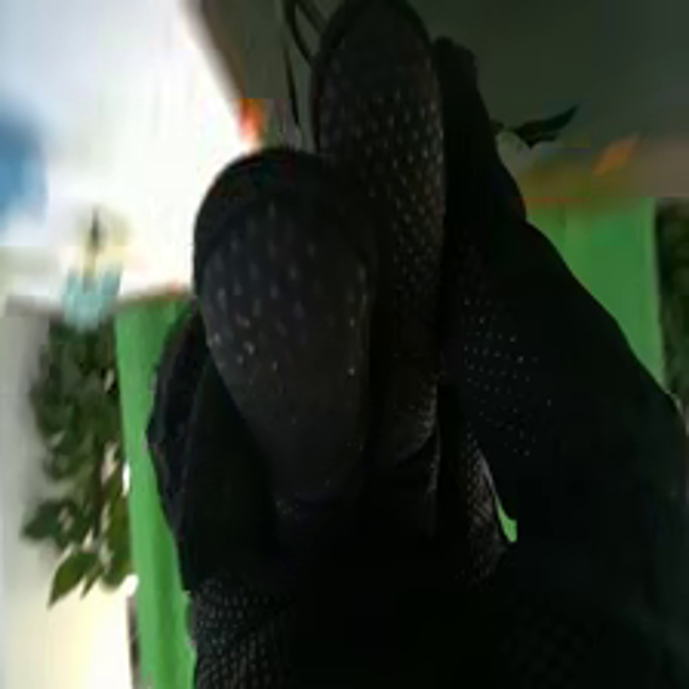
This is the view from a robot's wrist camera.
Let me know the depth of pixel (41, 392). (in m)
Its depth is about 2.502 m.
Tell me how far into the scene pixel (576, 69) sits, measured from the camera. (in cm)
I'd estimate 20.7 cm.
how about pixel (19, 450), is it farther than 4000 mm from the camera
no
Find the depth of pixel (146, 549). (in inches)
Its depth is about 50.6 in.
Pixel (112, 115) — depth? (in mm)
Estimated at 166 mm.
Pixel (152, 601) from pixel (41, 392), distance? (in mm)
~1970 mm
